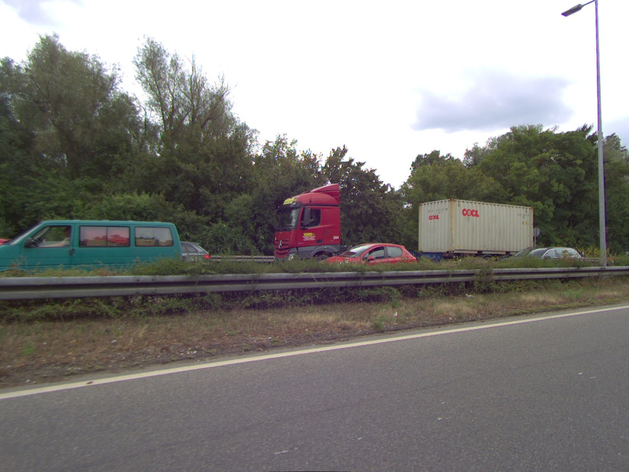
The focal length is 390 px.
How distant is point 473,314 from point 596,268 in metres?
8.89

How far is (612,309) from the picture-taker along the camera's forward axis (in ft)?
28.0

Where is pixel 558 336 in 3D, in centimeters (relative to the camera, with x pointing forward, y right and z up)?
(598, 377, -149)

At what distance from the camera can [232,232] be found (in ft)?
82.4

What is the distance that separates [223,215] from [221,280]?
20769mm

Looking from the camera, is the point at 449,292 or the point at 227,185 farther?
the point at 227,185

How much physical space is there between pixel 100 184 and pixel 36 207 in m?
4.77

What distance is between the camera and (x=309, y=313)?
6948 millimetres

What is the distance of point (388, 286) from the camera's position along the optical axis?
28.3 feet

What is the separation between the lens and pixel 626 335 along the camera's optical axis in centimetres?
616

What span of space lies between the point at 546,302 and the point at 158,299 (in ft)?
27.2

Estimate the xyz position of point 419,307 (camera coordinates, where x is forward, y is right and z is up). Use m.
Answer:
(7.78, 2.11, -1.38)

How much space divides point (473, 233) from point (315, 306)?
14.8 metres

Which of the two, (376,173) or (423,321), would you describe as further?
(376,173)

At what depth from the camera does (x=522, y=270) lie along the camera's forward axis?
11160 mm

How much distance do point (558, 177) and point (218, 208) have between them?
110ft

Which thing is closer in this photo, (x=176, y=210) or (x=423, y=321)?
(x=423, y=321)

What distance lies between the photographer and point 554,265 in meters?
11.8

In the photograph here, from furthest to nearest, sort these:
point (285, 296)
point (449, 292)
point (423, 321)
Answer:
point (449, 292)
point (285, 296)
point (423, 321)

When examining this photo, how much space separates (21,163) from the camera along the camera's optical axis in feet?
105

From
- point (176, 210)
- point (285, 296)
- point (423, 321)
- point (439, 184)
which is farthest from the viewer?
point (439, 184)

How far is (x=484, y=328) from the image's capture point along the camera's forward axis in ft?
21.2

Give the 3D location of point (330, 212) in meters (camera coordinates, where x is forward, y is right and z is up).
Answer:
(16.24, 0.68, 0.92)
